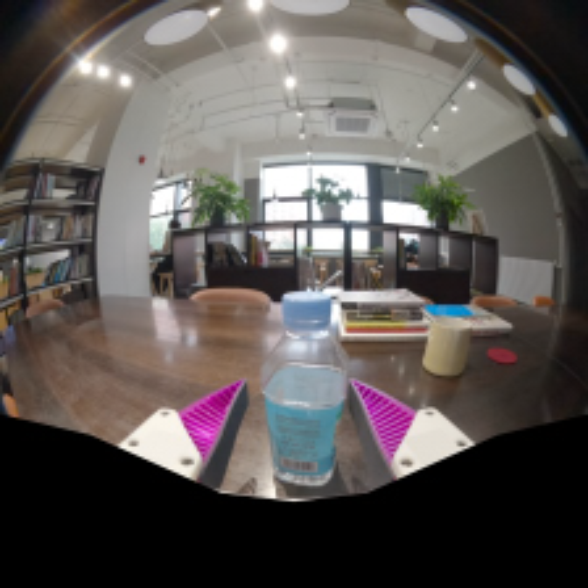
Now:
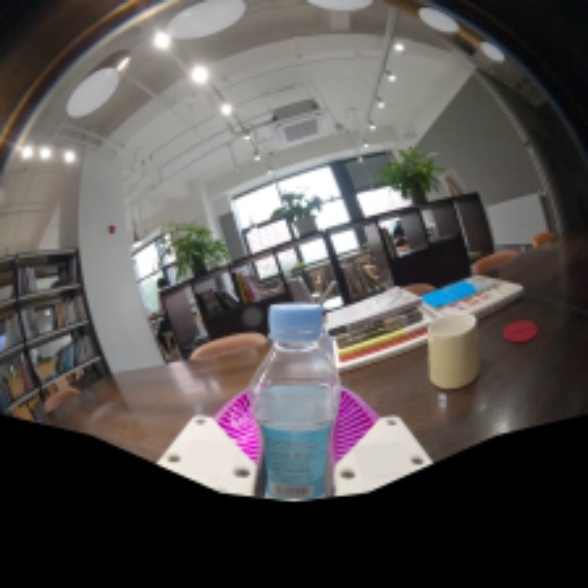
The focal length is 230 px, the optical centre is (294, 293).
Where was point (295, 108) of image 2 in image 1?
[353, 103]
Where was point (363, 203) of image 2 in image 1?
[386, 211]
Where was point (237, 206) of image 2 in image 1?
[265, 174]
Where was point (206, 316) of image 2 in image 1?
[209, 266]
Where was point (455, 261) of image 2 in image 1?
[456, 291]
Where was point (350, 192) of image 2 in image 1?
[377, 197]
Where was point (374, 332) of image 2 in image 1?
[380, 316]
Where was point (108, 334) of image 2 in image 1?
[107, 259]
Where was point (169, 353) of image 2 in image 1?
[159, 293]
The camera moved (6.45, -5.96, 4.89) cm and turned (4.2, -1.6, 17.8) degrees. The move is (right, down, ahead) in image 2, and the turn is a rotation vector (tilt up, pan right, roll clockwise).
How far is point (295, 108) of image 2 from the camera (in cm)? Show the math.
In image 1: (353, 103)
Lens distortion: too large to triangulate
Estimated depth: about 257.7 cm
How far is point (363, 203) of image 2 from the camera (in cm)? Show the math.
In image 1: (386, 211)
Lens distortion: too large to triangulate
Estimated depth: about 560.1 cm
